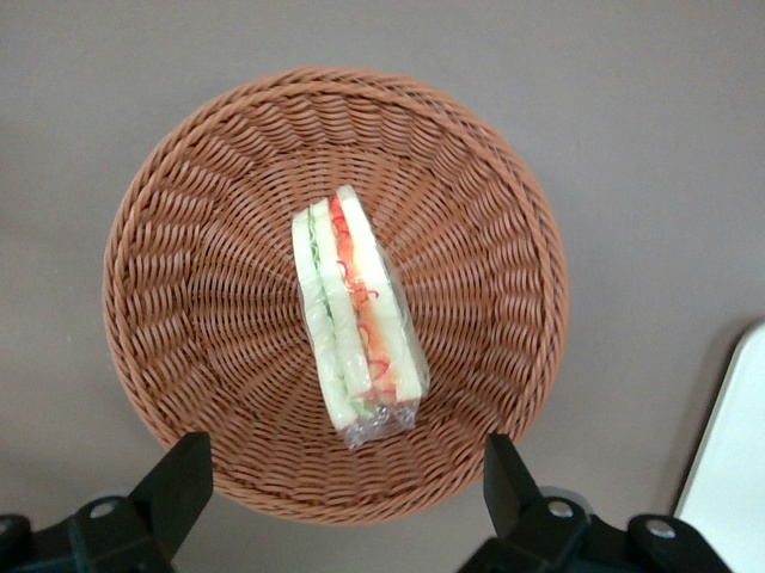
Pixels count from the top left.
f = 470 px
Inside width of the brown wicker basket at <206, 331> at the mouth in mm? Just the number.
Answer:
273
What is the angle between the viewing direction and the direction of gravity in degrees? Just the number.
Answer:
8
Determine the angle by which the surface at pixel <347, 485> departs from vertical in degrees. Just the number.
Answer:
33
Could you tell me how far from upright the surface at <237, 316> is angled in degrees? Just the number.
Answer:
83
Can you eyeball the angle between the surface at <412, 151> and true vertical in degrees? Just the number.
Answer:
26
